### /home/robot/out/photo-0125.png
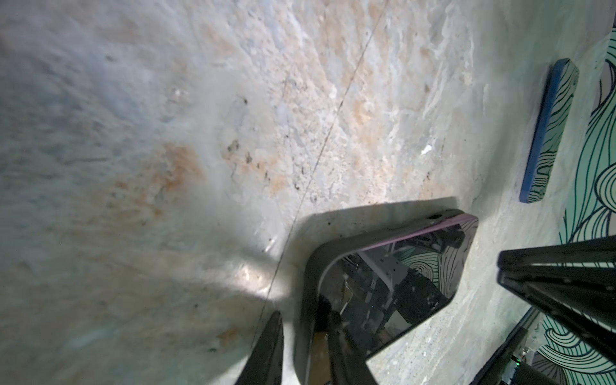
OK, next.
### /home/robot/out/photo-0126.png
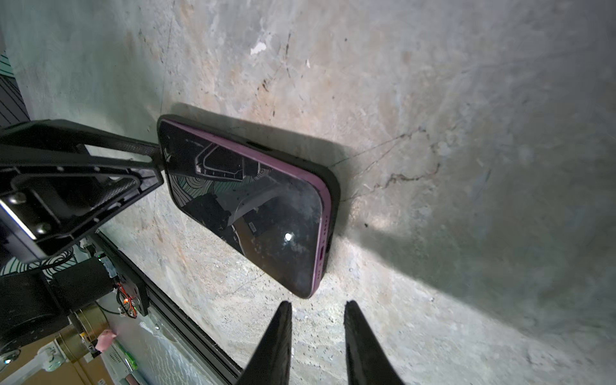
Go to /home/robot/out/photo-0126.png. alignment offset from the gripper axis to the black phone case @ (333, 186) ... 1.0 cm right and 4.1 cm up
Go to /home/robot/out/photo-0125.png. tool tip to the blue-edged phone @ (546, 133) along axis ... 17.8 cm
